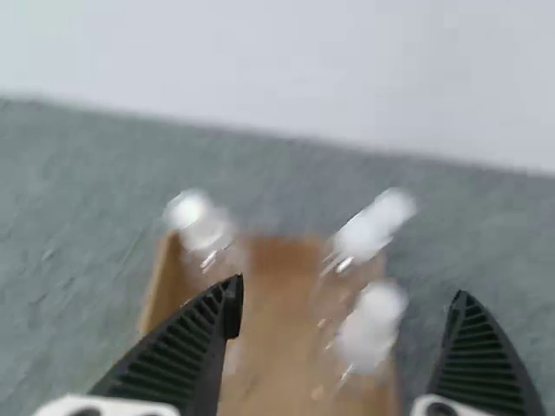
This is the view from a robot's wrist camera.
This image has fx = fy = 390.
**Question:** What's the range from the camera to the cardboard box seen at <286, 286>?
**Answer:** About 0.317 m

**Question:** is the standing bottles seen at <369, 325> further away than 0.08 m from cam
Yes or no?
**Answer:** Yes

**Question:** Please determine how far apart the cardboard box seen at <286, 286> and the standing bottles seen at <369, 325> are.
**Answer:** About 0.136 m

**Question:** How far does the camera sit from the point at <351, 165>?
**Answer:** About 0.404 m

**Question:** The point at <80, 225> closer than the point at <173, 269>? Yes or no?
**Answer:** No

